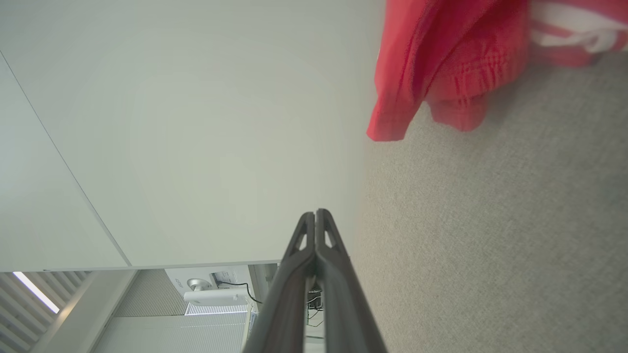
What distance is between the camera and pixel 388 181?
0.307 meters

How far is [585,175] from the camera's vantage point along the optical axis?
0.103 metres

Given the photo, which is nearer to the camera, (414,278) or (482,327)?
(482,327)

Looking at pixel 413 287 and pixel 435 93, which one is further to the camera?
pixel 413 287

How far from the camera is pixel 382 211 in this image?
0.333m

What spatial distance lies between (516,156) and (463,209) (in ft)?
0.177

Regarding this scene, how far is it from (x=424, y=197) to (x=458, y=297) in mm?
87

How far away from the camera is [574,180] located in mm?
107

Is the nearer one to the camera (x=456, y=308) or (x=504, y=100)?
(x=504, y=100)

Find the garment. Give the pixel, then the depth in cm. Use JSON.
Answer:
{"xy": [441, 63], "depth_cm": 11.4}

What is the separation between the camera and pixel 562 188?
112mm

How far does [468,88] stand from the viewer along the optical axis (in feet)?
0.383

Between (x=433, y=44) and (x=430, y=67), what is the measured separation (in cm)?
1.0

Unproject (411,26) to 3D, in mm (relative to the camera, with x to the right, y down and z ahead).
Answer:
(39, -69, 96)

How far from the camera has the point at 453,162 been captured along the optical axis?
184mm

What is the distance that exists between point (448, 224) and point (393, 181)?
10.9cm

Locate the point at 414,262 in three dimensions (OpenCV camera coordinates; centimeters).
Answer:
(10.4, 6.8, 25.0)

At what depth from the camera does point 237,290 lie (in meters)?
1.363
